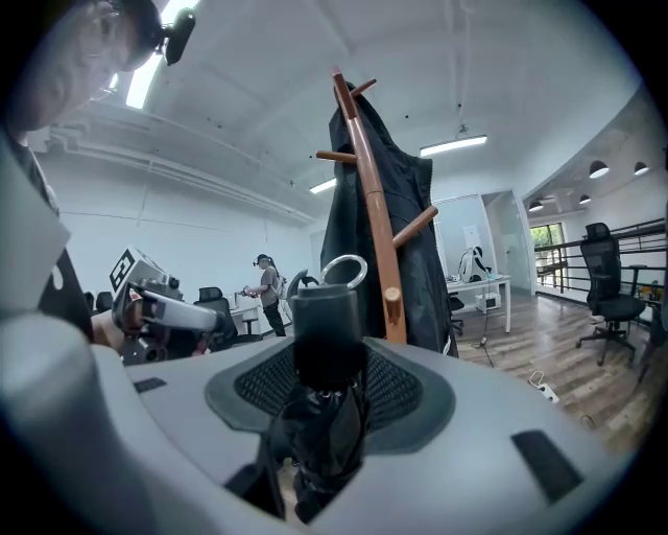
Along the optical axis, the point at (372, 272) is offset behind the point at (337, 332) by 20 cm.
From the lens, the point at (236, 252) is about 278 cm away.
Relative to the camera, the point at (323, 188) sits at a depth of 301 cm.
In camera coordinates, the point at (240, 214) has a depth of 293 cm.
